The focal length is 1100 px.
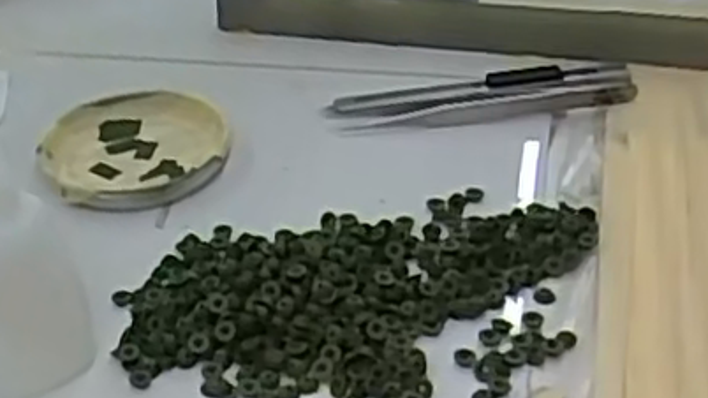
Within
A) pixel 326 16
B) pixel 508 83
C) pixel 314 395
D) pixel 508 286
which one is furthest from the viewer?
pixel 326 16

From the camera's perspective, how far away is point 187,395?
0.35 meters

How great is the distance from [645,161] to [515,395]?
5.57 inches

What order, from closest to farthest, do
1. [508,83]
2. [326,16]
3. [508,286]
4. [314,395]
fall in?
[314,395]
[508,286]
[508,83]
[326,16]

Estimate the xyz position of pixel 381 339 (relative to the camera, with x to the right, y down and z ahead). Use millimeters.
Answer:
(9, 46, 362)

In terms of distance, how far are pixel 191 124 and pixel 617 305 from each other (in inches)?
7.89

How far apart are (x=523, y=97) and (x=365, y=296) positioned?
15.2cm

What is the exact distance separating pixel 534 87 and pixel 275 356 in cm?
19.5

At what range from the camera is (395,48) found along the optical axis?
1.771ft

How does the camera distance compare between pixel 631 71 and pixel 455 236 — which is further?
pixel 631 71

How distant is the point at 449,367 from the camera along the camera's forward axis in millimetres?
360

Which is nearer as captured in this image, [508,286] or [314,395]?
[314,395]

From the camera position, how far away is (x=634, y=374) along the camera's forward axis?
1.151 ft

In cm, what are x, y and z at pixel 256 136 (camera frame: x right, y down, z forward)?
(-4.2, -2.7, 47.3)

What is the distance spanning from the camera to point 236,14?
56.1 centimetres

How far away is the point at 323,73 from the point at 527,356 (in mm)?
210

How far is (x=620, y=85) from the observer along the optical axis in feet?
1.59

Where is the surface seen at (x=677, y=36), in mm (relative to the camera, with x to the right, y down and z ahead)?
(140, -71, 509)

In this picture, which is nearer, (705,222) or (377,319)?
(377,319)

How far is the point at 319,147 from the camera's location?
474mm

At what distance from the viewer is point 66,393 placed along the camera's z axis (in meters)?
0.35

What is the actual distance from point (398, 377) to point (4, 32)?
37.5 cm

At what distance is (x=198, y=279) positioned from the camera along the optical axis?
0.39 meters
